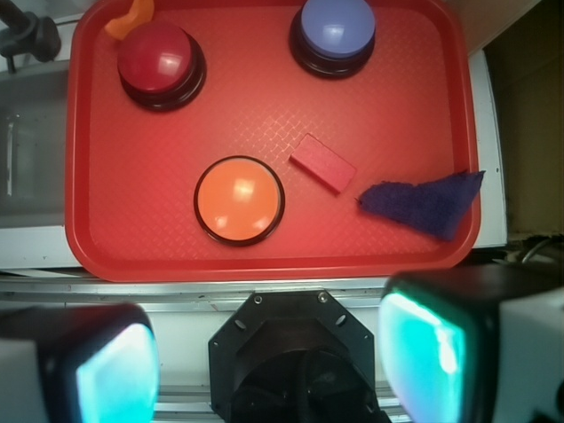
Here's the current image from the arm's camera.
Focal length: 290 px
Along the viewing direction, how far away is the surface at [433, 261], in cm?
Answer: Approximately 28.6 cm.
Check: the surface at [160, 15] nearer than 70 cm to camera? True or false?
Answer: True.
How much distance separates the camera from the surface at [371, 22], in cm?
Answer: Approximately 28.0 cm.
The surface at [250, 94] to the surface at [489, 255], how far, in cm?
Answer: Approximately 30.3 cm.
Depth reading at the surface at [489, 255], in cm?
Answer: Approximately 30.7 cm.
Checking: how far is the surface at [126, 161] from my camera right now, in cm?
Answer: Approximately 28.4 cm.
